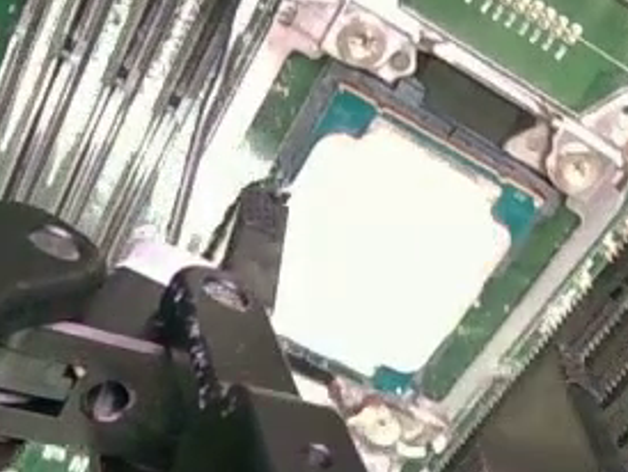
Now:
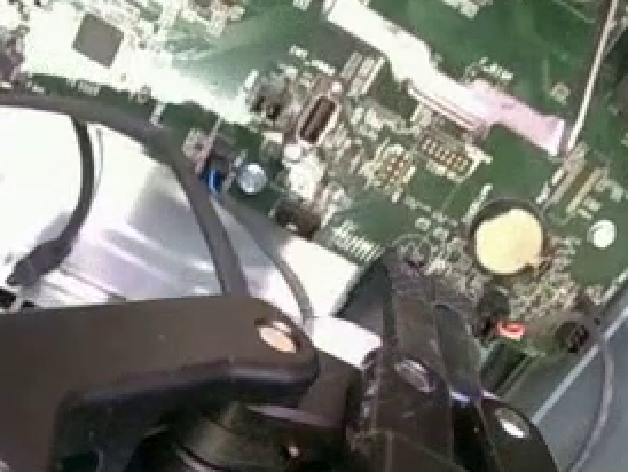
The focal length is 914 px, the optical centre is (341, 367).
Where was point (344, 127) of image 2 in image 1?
out of view
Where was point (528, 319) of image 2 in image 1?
out of view
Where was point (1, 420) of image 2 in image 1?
on the gripper
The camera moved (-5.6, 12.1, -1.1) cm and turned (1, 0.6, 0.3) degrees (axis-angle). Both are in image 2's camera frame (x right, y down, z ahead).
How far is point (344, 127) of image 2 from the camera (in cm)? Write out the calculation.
Same point in image 1: out of view, so can't triangulate
Estimated depth ≈ 24.6 cm
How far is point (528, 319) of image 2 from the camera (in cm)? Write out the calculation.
Same point in image 1: out of view, so can't triangulate
Estimated depth ≈ 27.8 cm
